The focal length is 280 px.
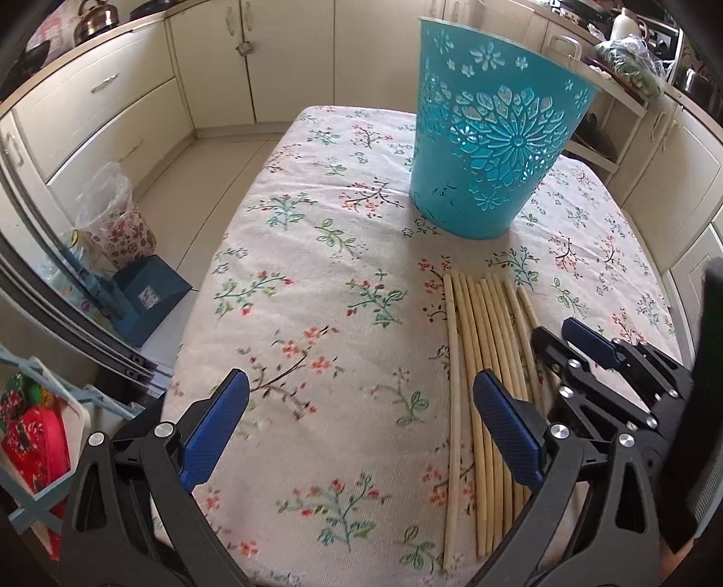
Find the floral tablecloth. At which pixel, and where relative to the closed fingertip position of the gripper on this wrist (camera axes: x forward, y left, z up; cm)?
(316, 280), offset (5.6, 2.8, 4.3)

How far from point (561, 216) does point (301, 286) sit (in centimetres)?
29.0

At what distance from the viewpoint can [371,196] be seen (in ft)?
0.78

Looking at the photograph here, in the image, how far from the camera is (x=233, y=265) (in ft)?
0.62

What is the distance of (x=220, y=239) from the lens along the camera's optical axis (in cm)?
77.0

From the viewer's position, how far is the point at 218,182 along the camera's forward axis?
918mm

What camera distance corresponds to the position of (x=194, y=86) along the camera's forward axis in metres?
0.83

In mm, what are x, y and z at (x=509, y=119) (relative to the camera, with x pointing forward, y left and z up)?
(119, -86, 99)

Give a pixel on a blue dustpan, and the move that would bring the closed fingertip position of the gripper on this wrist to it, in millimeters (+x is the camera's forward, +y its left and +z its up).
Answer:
(149, 294), offset (509, 605, 32)

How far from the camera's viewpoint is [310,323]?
16.9 cm

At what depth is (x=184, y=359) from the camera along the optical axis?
0.15 metres

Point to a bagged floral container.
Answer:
[122,226]

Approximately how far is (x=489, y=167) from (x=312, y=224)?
0.14m

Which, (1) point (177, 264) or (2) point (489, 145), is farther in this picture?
(1) point (177, 264)

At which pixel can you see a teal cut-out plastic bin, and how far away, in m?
(493, 131), 0.130 m

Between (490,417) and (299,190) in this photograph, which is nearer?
(490,417)

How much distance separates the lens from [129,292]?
2.071 feet

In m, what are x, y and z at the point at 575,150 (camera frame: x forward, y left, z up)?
(0.610, -0.710, 0.468)

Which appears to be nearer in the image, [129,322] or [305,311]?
[305,311]

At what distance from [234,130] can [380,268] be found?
4.300ft

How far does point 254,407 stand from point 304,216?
149 mm
